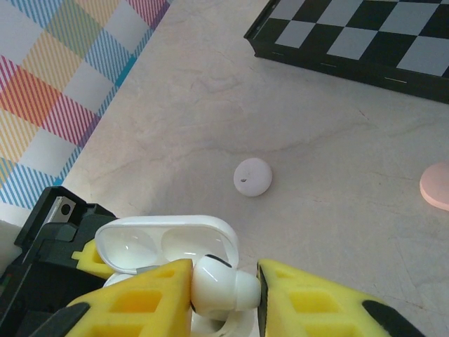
Question: Rotate the picture 90 degrees clockwise. Does the small white glossy plastic earbud at pixel (219, 282) end up below or above the pink disc?
Answer: above

Question: Suppose a robot drags the pink disc a little to the right. Relative to the image, is that away from the centre or toward the centre?
Answer: away from the centre

Question: Scanning this photo from bottom to top, which of the pink disc or the small white glossy plastic earbud at pixel (219, 282) do you reach last?
Answer: the pink disc

Question: Of the small white glossy plastic earbud at pixel (219, 282) and the pink disc, is the small white glossy plastic earbud at pixel (219, 282) the one that isn't nearer the camera?
Answer: no

Question: Viewing this photo on a small screen that starts at the top and scrolls down, which of the pink disc or the small white glossy plastic earbud at pixel (219, 282) comes into view first?
Answer: the pink disc

Question: If the rule is 'grab the small white glossy plastic earbud at pixel (219, 282) unless it is closer to the camera than the pink disc', should the small white glossy plastic earbud at pixel (219, 282) be grabbed?
Answer: no

